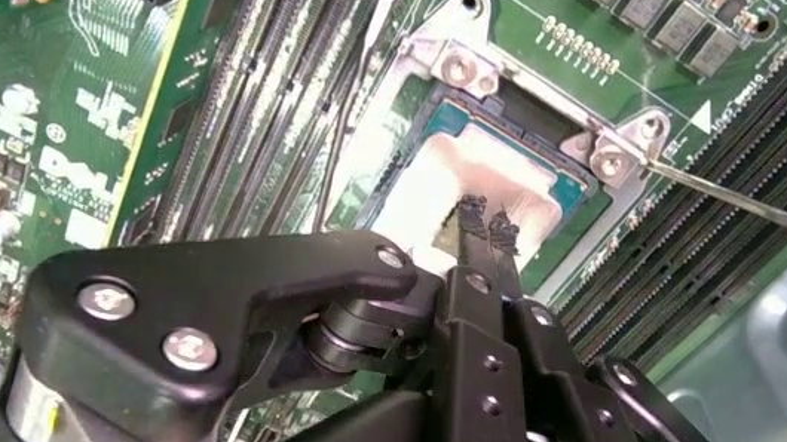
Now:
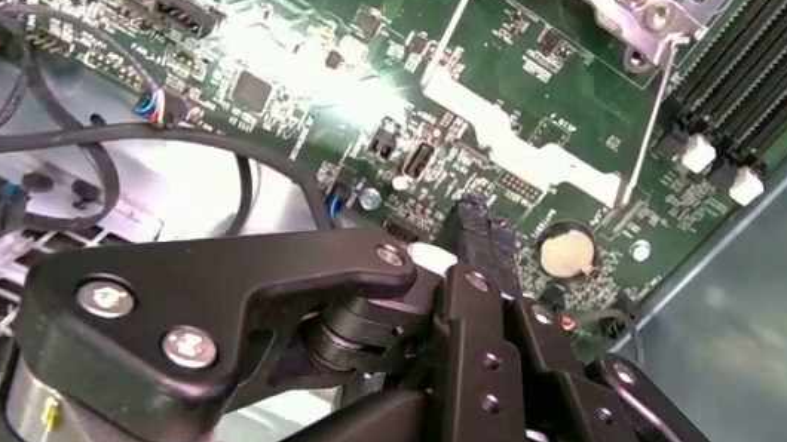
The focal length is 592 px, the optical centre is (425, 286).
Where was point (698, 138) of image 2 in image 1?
hidden
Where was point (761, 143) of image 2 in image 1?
hidden
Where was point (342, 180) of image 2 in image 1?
hidden
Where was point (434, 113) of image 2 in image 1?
hidden
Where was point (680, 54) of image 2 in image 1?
hidden
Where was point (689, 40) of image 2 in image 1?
hidden
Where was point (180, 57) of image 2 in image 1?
hidden
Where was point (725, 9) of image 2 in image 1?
hidden
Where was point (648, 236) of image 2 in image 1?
out of view
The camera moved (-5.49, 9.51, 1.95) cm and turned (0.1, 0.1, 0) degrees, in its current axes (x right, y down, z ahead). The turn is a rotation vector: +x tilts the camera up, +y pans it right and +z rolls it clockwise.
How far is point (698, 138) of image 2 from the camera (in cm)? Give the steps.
In image 1: hidden, so can't triangulate
Depth by eye: about 17.9 cm
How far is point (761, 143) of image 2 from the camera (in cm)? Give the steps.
In image 1: hidden, so can't triangulate
Depth by eye: about 18.9 cm
